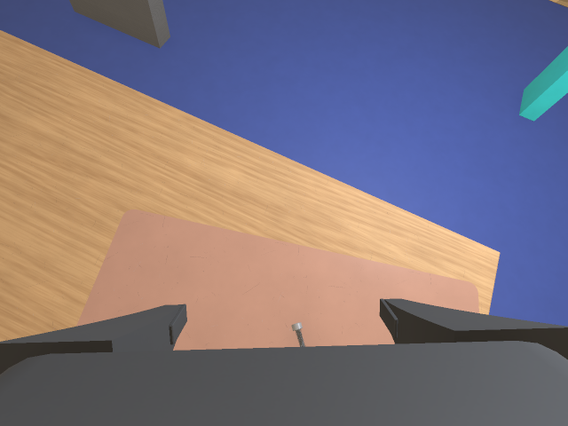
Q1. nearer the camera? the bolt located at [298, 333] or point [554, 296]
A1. Going with the bolt located at [298, 333].

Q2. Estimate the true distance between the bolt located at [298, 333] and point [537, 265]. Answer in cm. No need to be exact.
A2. About 125 cm.

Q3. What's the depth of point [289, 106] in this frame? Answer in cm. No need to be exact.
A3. I'd estimate 146 cm.

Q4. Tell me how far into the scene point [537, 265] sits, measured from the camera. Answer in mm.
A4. About 1288 mm from the camera.

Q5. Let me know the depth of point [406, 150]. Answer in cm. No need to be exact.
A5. It's 143 cm away.

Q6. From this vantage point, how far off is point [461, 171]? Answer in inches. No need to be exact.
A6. Its depth is about 56 in.

